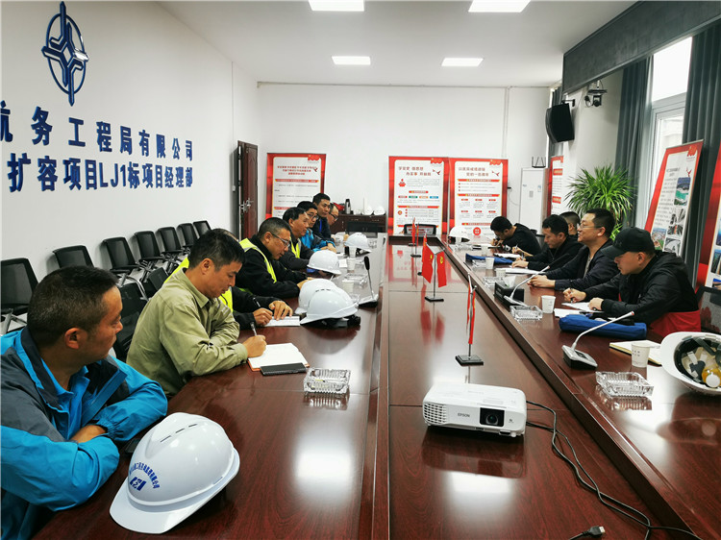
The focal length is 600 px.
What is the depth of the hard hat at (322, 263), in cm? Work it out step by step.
Edges: (307, 264), (339, 264)
Actual size across the line of sight ~ 23.1 cm
Size in the image = 339 - 307 = 32 px
Distance from the camera = focal length * actual size / size in the image = 600 * 23.1 / 32 = 433.1 cm
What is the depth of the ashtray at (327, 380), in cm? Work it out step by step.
Edges: (303, 380), (349, 382)
Actual size across the line of sight ~ 15.4 cm
Size in the image = sqrt((349 - 303)**2 + (382 - 380)**2) = 46 px
Distance from the camera = focal length * actual size / size in the image = 600 * 15.4 / 46 = 200.9 cm
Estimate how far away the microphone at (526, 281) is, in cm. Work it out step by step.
Edges: (510, 302), (548, 265)
Actual size across the line of sight ~ 28.2 cm
Size in the image = sqrt((548 - 510)**2 + (302 - 265)**2) = 53 px
Distance from the camera = focal length * actual size / size in the image = 600 * 28.2 / 53 = 319.2 cm
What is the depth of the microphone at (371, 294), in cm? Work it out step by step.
Edges: (367, 254), (363, 307)
Actual size across the line of sight ~ 29.5 cm
Size in the image = sqrt((367 - 363)**2 + (307 - 254)**2) = 53 px
Distance from the camera = focal length * actual size / size in the image = 600 * 29.5 / 53 = 334.0 cm
